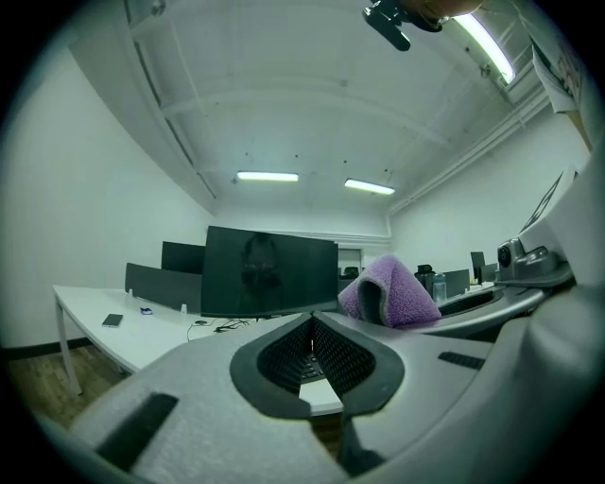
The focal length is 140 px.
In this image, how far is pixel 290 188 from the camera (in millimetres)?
3705

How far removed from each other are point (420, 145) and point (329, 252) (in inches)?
126.96

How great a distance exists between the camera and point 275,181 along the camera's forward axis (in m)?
3.485

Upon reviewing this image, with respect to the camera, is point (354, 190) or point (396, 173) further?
point (354, 190)

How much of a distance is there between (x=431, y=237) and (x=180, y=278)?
4.138 meters

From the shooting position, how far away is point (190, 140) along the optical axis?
207.4 cm

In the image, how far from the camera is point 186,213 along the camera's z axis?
246.1 centimetres

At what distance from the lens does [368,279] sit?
3.35 inches

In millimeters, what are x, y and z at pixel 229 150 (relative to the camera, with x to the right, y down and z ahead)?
(-1642, -1915, 2498)

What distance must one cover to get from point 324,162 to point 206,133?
250.5 cm

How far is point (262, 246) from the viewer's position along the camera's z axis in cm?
58.4

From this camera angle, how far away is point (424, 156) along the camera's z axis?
229.7 centimetres

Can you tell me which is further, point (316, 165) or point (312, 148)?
point (316, 165)

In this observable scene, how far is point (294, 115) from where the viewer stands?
6.274 ft

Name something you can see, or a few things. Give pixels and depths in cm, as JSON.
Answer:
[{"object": "cloth", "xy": [390, 295], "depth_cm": 8.3}]

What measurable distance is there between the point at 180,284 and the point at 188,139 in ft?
10.381

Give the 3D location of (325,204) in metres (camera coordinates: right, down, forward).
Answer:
(0.517, -1.029, 3.901)
